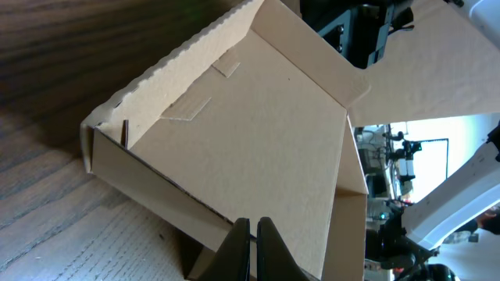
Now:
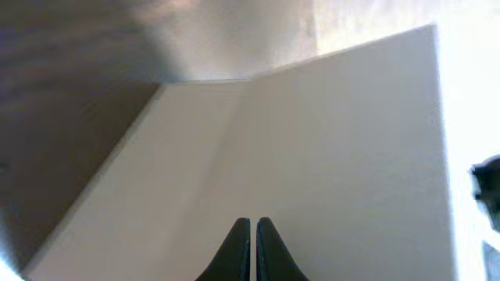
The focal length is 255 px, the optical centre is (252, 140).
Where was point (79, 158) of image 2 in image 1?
hidden
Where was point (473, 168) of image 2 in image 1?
out of view
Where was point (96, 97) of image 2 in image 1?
hidden
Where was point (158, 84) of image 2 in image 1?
hidden
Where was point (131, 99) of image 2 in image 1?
hidden
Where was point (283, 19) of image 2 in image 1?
hidden
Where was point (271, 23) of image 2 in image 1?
hidden
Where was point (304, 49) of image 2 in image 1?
hidden
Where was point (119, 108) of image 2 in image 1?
hidden
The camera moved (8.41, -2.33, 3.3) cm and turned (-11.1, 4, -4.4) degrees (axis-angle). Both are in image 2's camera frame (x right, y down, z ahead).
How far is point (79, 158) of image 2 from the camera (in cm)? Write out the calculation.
Same point in image 1: hidden, so can't triangulate
Depth ≈ 19.5 cm
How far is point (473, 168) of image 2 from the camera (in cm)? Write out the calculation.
Same point in image 1: out of view, so can't triangulate
Depth ≈ 35.6 cm
